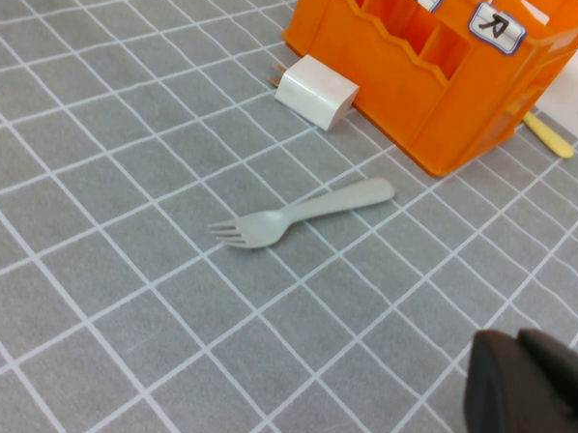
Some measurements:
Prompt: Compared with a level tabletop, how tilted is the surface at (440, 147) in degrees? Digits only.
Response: 80

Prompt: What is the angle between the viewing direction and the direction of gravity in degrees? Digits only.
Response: 45

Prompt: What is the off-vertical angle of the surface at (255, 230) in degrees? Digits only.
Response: 81

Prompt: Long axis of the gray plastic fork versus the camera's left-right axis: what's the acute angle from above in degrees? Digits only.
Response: 33

